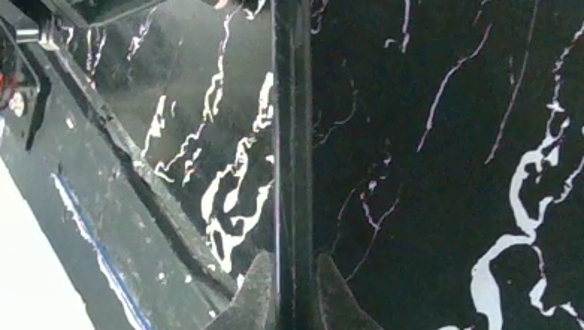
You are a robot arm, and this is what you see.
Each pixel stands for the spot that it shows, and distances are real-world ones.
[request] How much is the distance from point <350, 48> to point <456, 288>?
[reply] 106 mm
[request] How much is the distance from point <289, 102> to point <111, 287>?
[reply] 385 mm
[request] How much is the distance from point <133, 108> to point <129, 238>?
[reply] 86 mm
